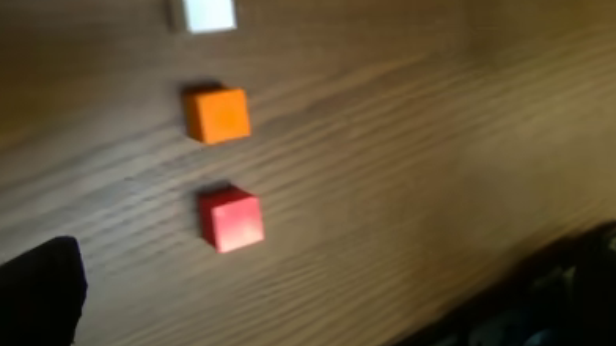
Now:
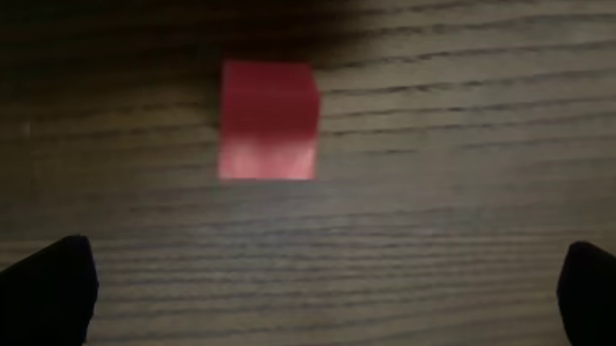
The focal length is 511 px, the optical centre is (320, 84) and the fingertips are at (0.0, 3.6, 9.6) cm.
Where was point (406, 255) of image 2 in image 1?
[314, 275]
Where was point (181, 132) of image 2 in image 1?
[183, 245]
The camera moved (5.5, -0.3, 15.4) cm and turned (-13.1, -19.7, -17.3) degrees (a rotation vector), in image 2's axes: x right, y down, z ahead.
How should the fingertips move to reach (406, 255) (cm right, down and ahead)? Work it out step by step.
Match in image 1: (314, 275)
Lens distortion: small
With the camera's turn undone = (314, 275) rotated by (13.1, 19.7, 17.3) degrees = (449, 172)
Parallax in y = 172 - 255 = -83 px
Pixels from centre = 172 - 84 = 88 px
Depth = (focal length · move down - pixels from centre · move ahead) / parallax = (511 · (-0.3) - 88 · 15.4) / (-83) = (-153.3 - 1355.2) / (-83) = -1508.5 / (-83) = 18.2 cm
Right of the camera = (x - centre x) · depth / focal length = (406 - 320) · 18.2 / 511 = 3.1 cm
Down from the camera = (y - centre y) · depth / focal length = (255 - 84) · 18.2 / 511 = 6.1 cm
From the fingertips = (right, down, depth) - fingertips = (3.1, 6.1, 18.2) - (0.0, 3.6, 9.6) = (3.1, 2.5, 8.6) cm
Is that point where the fingertips would close? no
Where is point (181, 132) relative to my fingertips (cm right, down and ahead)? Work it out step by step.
Match in image 1: (183, 245)
Lens distortion: small
With the camera's turn undone = (183, 245) rotated by (13.1, 19.7, 17.3) degrees = (340, 102)
Parallax in x = 340 - 181 = 159 px
Pixels from centre = 340 - 320 = 20 px
Depth = (focal length · move right - pixels from centre · move ahead) / parallax = (511 · 5.5 - 20 · 15.4) / 159 = (2810.5 - 308) / 159 = 2502.5 / 159 = 15.7 cm
Right of the camera = (x - centre x) · depth / focal length = (181 - 320) · 15.7 / 511 = -4.3 cm
Down from the camera = (y - centre y) · depth / focal length = (132 - 84) · 15.7 / 511 = 1.5 cm
From the fingertips = (right, down, depth) - fingertips = (-4.3, 1.5, 15.7) - (0.0, 3.6, 9.6) = (-4.3, -2.1, 6.1) cm
Is that point where the fingertips would close? no
